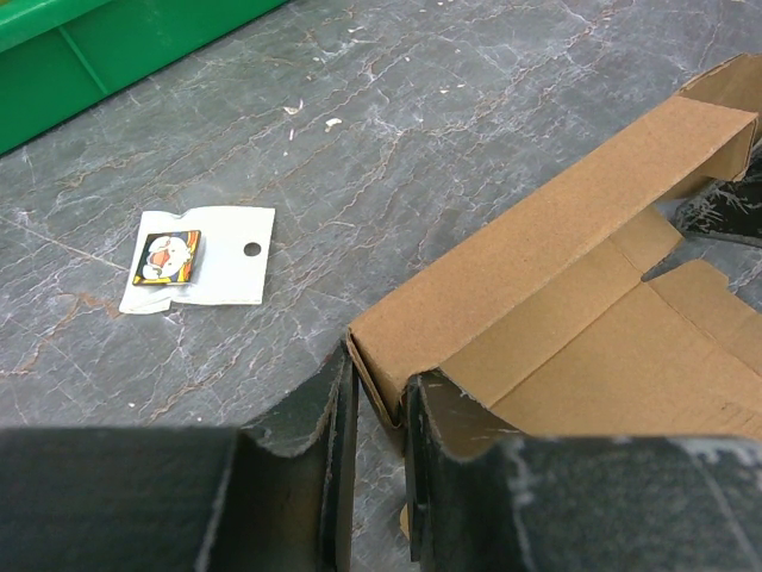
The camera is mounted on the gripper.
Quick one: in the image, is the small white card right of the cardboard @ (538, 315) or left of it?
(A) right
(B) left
B
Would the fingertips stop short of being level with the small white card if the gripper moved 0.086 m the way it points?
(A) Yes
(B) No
B
